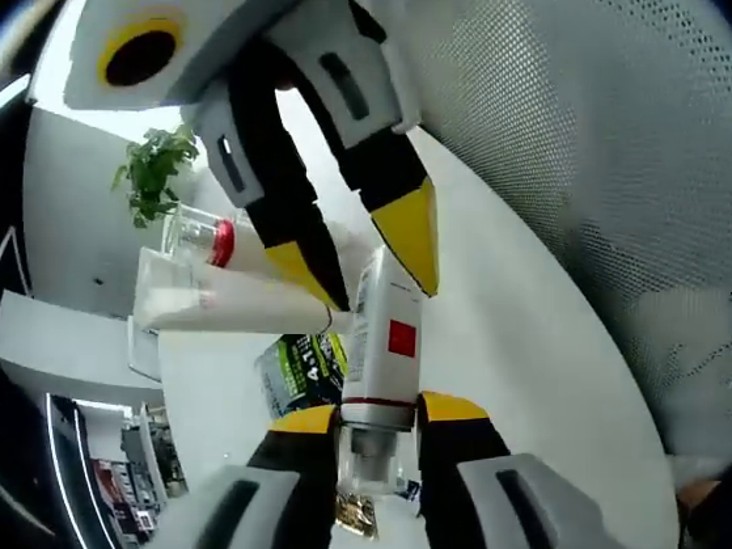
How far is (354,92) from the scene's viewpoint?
0.075 meters

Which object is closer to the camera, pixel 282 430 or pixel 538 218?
pixel 282 430

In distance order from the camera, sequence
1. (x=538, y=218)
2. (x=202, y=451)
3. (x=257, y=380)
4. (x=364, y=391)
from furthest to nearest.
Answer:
(x=202, y=451), (x=257, y=380), (x=538, y=218), (x=364, y=391)

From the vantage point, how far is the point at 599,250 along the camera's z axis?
0.498 feet

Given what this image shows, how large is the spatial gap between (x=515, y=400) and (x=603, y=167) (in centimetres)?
17.1

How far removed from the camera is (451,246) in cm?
21.0

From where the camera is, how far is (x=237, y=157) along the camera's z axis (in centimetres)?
10.0

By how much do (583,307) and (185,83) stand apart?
24.2 centimetres

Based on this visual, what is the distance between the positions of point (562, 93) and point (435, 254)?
0.152 meters

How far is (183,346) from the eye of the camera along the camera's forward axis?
0.612 meters

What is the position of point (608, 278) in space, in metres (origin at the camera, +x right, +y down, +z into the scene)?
(0.178, 0.004, 0.145)

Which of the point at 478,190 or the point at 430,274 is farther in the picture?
the point at 478,190

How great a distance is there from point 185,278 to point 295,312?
87 millimetres

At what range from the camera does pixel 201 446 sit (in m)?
0.491

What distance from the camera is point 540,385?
5.83 inches

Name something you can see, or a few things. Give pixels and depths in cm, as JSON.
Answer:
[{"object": "white bottle", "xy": [383, 350], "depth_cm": 11.5}, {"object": "white table", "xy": [527, 350], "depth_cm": 16.0}]

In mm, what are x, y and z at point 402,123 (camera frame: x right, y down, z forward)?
(11, -47, 77)

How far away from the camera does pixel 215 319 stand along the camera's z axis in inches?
6.03
